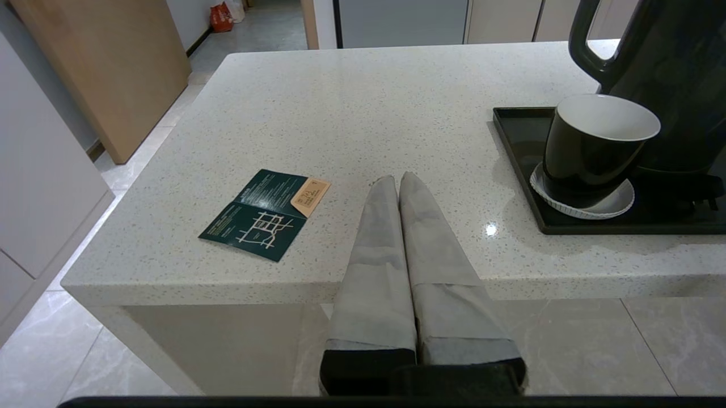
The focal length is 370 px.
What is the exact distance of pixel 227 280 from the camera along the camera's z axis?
1.161ft

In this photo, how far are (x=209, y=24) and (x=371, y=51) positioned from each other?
10.266 ft

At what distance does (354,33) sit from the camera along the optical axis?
1.74 meters

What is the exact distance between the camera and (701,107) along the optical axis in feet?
1.22

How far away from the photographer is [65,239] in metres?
1.48

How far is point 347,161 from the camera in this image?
48.5 centimetres

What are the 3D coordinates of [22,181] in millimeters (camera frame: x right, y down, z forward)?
(-1221, -101, 1306)

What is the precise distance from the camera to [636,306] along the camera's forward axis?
3.898 feet

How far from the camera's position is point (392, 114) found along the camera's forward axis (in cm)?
57.4

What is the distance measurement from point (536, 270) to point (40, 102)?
1.78 m

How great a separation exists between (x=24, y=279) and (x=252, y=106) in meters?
1.34

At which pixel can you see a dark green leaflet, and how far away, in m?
(264, 213), 0.413 m

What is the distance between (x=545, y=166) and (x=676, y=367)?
1103mm

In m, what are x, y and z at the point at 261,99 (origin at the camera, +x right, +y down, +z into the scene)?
(-0.175, -0.187, 0.625)

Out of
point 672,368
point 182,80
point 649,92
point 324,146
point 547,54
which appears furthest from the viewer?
point 182,80

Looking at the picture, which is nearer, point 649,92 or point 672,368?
point 649,92

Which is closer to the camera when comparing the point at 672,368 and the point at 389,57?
the point at 389,57

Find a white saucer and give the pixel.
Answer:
(614, 203)

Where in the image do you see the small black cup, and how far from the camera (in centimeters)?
(595, 147), 33.3 centimeters

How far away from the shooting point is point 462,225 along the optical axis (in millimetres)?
394
